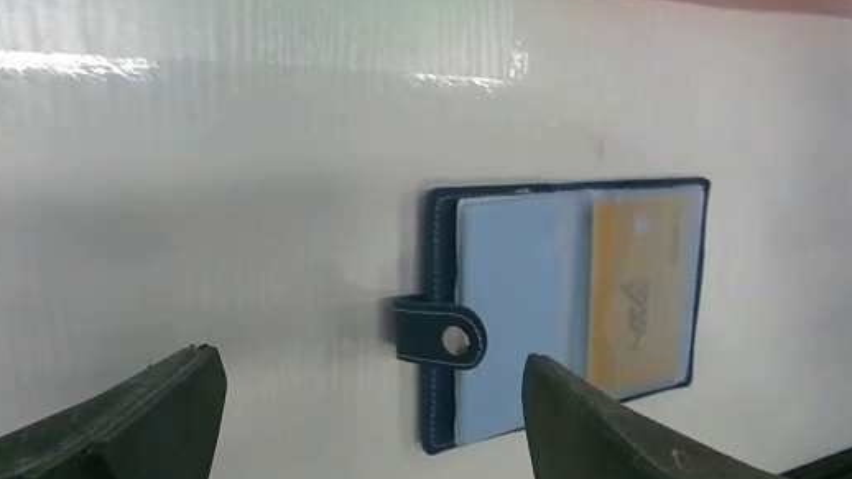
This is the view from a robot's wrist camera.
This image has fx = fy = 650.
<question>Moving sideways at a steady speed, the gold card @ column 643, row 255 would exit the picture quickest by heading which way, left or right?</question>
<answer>right</answer>
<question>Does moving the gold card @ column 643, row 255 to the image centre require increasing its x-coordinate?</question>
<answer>no</answer>
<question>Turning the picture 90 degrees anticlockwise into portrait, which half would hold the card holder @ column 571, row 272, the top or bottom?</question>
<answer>top</answer>
